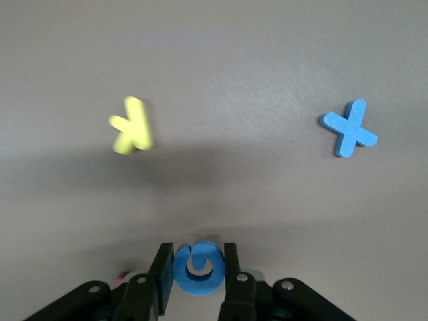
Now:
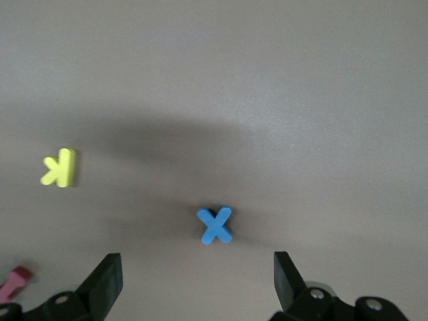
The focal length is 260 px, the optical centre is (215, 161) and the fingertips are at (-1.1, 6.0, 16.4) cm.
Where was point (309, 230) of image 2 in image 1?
out of view
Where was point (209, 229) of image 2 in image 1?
[346, 135]
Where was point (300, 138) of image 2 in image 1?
out of view
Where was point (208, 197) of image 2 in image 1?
[327, 96]
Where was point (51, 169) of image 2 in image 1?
[122, 130]
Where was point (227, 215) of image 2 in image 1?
[362, 109]
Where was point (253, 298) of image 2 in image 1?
out of view
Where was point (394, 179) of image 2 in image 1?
out of view
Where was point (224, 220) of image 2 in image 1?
[361, 117]
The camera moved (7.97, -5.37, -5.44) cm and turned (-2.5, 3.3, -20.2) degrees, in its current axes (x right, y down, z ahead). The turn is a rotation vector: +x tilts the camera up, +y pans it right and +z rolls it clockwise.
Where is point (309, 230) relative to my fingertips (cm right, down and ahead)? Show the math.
Same point in image 1: out of view, so can't triangulate
Depth ≈ 22.7 cm
Right of the camera = (x - centre x) × depth / focal length = (309 - 215) × 22.7 / 260 = 8.2 cm
Down from the camera = (y - centre y) × depth / focal length = (230 - 161) × 22.7 / 260 = 6.0 cm
Offset = (right, down, depth) - fingertips = (8.2, 6.0, 22.7) - (-1.1, 6.0, 16.4) = (9.3, 0.0, 6.3) cm
If I closed now, would that point be between the fingertips? no
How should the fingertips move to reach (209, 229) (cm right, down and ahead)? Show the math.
Same point in image 1: (346, 135)
Lens distortion: small
With the camera's turn undone = (346, 135) rotated by (2.5, -3.3, 20.2) degrees = (331, 168)
Parallax in x = 331 - 209 = 122 px
Pixels from centre = 331 - 215 = 116 px
Depth = (focal length × move right - pixels from centre × move ahead) / parallax = (260 × 7.97 - 116 × (-5.44)) / 122 = (2072.2 - (-631.04)) / 122 = 2703.24 / 122 = 22.2 cm
Right of the camera = (x - centre x) × depth / focal length = (209 - 215) × 22.2 / 260 = -0.5 cm
Down from the camera = (y - centre y) × depth / focal length = (229 - 161) × 22.2 / 260 = 5.8 cm
Offset = (right, down, depth) - fingertips = (-0.5, 5.8, 22.2) - (-1.1, 6.0, 16.4) = (0.6, -0.2, 5.8) cm
If I closed now, would that point be between the fingertips? no
